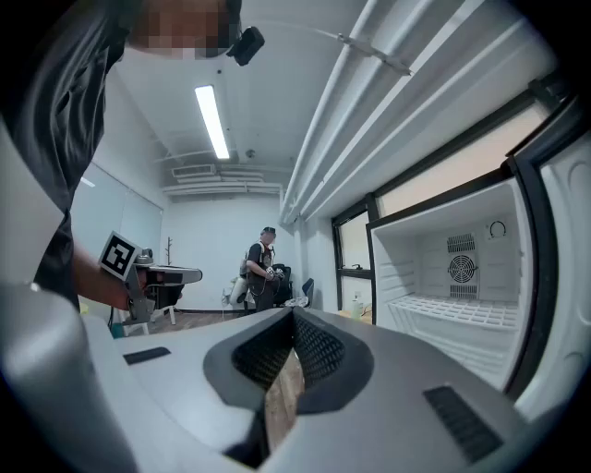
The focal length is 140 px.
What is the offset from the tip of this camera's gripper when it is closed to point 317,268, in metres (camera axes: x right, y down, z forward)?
(0.375, 0.450, 2.185)

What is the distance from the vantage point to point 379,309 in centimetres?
35.9

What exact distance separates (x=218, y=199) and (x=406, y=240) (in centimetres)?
335.9

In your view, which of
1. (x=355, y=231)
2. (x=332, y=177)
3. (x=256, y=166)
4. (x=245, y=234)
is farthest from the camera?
(x=245, y=234)

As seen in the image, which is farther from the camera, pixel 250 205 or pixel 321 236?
pixel 250 205

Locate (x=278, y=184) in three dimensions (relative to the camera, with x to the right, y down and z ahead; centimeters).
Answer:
(-35.1, -113.1, 278.5)

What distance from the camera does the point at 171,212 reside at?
2589 millimetres

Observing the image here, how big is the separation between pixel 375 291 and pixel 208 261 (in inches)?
120.20

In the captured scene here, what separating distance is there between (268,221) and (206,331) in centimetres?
298.8

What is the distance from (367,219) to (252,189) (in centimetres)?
231.0

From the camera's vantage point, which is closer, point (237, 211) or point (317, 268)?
point (317, 268)

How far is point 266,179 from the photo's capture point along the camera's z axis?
276.9 centimetres

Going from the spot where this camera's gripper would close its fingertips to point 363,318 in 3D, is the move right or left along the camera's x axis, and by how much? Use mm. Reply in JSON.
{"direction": "right", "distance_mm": 408}

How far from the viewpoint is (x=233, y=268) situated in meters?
2.686

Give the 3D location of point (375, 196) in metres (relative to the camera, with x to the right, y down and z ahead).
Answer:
(0.877, -0.462, 1.370)

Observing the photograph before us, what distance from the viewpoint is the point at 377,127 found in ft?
2.532

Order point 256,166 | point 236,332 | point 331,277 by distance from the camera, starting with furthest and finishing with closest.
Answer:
point 256,166 > point 331,277 > point 236,332

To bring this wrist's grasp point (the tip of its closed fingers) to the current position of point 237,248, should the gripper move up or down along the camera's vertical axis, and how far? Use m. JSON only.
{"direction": "down", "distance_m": 0.146}

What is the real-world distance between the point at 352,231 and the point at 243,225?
85.01 inches

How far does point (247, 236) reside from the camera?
111.76 inches

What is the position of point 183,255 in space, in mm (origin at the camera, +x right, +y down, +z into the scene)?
(-2402, 364, 2514)

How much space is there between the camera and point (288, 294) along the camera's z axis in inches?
100.31

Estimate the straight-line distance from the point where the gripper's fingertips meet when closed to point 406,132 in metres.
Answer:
1.170

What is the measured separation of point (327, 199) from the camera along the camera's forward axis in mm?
1690

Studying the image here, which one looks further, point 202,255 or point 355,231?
point 202,255

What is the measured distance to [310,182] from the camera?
1.563 m

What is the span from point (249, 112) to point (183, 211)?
2.553m
